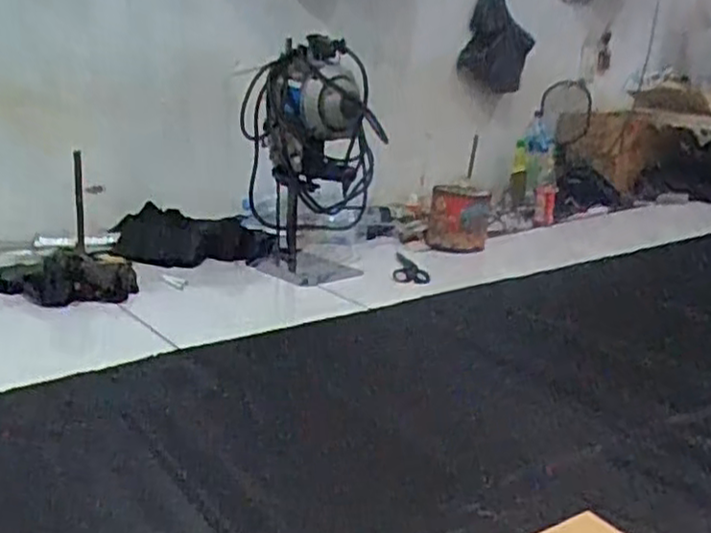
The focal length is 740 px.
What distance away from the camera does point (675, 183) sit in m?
2.49

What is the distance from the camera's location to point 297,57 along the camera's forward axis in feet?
4.70

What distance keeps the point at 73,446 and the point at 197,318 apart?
0.67m

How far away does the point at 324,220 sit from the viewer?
1.65 m

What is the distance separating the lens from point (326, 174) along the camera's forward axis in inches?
59.92

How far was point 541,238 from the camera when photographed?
6.928ft

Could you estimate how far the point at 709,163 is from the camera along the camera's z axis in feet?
8.46

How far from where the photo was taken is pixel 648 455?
3.072 feet

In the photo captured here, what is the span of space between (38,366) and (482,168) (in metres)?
1.39

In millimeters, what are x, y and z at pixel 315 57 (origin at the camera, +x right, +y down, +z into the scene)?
(-78, -403, 1413)

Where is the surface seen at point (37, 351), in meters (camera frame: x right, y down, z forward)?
(-0.543, 0.145, 1.239)

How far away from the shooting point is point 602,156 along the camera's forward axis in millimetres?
2597

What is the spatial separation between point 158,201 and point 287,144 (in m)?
0.94

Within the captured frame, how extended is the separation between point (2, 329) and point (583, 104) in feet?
7.09

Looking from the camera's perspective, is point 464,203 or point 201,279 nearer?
point 201,279

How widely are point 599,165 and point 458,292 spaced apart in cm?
125.3

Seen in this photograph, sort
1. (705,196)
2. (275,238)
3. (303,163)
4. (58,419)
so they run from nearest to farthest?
(58,419)
(303,163)
(275,238)
(705,196)

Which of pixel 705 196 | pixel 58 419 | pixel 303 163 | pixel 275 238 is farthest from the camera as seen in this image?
pixel 705 196

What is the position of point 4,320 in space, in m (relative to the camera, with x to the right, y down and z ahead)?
(-0.611, 0.094, 1.259)

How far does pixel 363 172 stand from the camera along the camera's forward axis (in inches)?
61.08

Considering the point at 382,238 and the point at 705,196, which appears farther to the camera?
the point at 705,196

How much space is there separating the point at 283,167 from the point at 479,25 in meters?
1.37

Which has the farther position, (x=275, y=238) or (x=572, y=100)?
(x=572, y=100)
